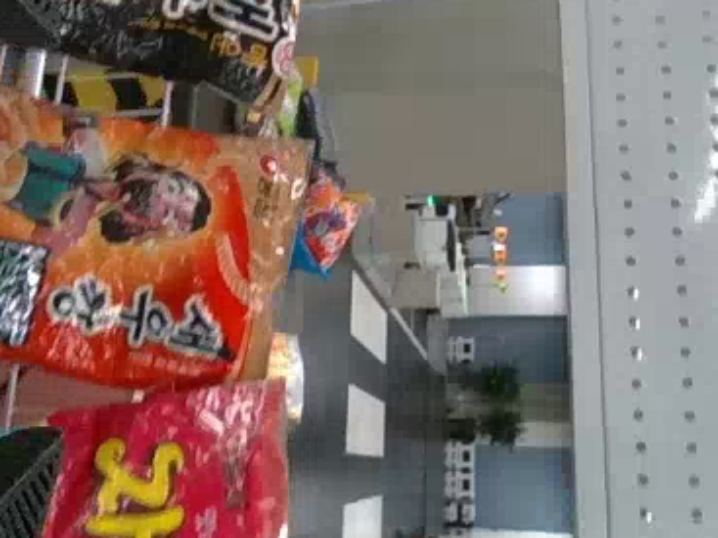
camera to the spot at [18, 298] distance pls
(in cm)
38.5
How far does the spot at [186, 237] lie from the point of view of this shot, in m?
0.419
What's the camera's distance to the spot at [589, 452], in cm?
38.9
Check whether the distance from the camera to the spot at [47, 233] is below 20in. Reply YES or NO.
YES
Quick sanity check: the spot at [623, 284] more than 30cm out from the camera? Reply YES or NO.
YES
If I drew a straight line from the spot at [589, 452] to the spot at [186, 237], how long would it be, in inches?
9.4
